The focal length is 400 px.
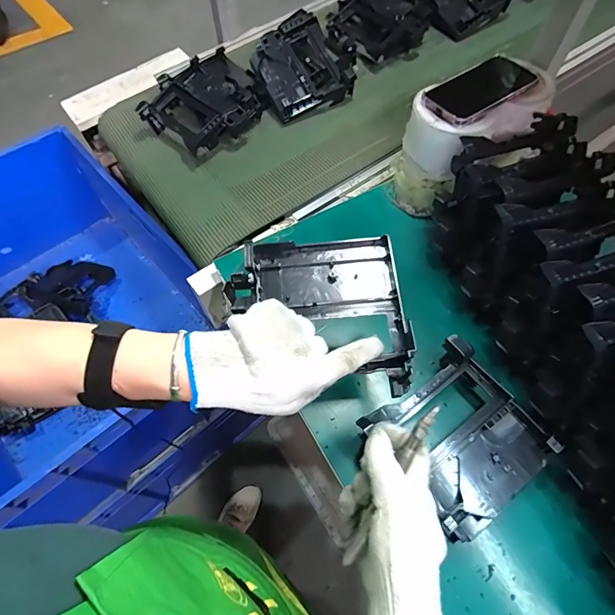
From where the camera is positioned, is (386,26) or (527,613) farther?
(386,26)

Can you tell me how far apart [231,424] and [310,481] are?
272 millimetres

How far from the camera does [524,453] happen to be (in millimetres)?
444

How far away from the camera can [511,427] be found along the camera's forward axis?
0.457 m

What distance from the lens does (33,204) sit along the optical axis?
3.733 ft

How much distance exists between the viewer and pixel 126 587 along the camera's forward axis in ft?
0.710

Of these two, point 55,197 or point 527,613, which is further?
point 55,197

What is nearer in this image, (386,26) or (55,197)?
(386,26)

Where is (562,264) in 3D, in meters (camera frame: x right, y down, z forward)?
(0.272, -0.046, 0.428)

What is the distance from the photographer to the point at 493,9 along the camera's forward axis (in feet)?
3.001

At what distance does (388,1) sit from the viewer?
0.869 metres

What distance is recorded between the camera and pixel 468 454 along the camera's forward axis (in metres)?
0.446

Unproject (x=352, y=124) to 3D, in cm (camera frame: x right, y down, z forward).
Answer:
(8.9, -36.1, 79.1)

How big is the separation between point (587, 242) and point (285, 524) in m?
1.075

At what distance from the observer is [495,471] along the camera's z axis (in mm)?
436

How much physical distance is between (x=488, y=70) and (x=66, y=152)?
1065 mm

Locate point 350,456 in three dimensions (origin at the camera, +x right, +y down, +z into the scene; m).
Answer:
(0.053, 0.184, 0.496)

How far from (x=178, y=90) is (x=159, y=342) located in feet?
2.079

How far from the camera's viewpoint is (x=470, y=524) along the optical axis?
0.415 metres

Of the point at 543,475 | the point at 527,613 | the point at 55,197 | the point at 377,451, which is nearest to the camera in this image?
the point at 377,451

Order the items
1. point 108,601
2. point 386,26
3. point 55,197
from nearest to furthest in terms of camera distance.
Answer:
point 108,601 → point 386,26 → point 55,197

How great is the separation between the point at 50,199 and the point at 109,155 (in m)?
0.349

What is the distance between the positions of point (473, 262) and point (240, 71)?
24.86 inches
